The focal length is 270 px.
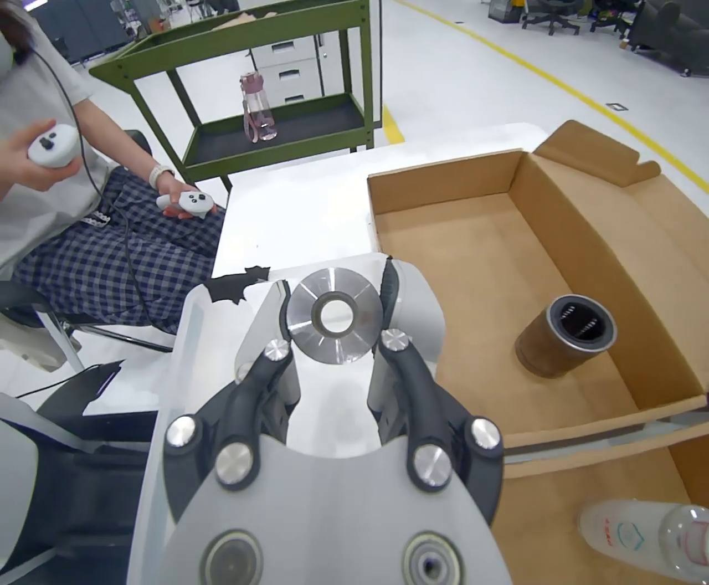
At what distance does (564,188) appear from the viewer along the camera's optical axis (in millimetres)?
288

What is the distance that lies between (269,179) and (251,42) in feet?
1.380

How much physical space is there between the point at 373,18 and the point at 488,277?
5.494 ft

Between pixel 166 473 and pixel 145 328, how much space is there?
0.903 meters

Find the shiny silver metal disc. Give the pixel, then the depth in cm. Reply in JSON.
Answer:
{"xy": [335, 346], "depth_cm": 10.1}

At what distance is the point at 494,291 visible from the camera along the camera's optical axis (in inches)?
11.79

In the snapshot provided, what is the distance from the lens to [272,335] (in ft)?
0.319

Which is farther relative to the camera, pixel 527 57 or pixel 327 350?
pixel 527 57

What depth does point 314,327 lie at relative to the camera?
102mm

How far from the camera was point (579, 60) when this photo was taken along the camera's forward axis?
2.169 metres

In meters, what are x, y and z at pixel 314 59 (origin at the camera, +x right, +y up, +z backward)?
(-0.185, 1.383, -1.592)

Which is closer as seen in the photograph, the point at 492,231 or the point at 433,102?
the point at 492,231

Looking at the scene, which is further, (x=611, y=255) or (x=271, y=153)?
(x=271, y=153)

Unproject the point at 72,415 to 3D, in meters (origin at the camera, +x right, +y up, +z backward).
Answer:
(-0.575, -0.284, -0.520)

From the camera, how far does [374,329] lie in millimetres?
104

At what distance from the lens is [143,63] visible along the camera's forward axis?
0.618m

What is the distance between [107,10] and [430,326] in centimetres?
638.9

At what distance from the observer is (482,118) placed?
170.5 centimetres
